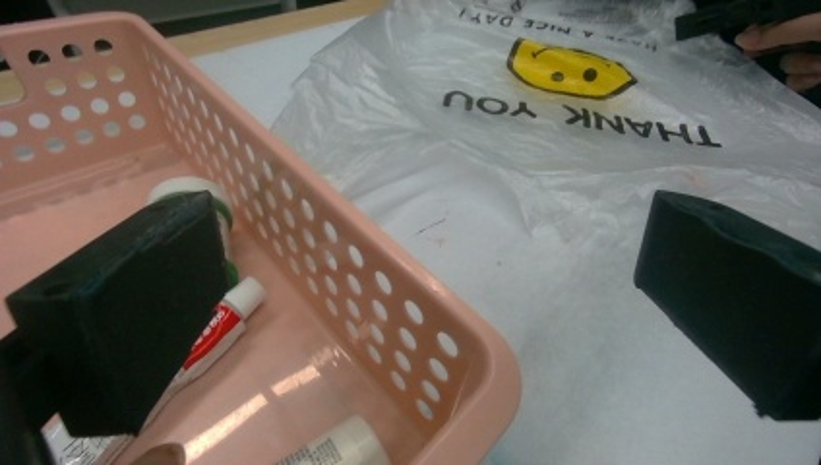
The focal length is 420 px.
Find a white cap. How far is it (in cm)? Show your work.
Pixel: (243, 297)
Edges: (235, 308), (258, 284)
Apparent span = √((258 − 235)² + (308 − 284)²) = 33 px
Real span ≈ 1.5 cm
Depth = focal length × real span / apparent span = 420 × 1.5 / 33 = 19.1 cm
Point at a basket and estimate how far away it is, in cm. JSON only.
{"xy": [366, 343], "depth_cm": 17.5}
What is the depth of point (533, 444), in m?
0.177
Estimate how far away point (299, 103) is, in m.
0.336
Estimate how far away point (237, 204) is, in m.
0.229
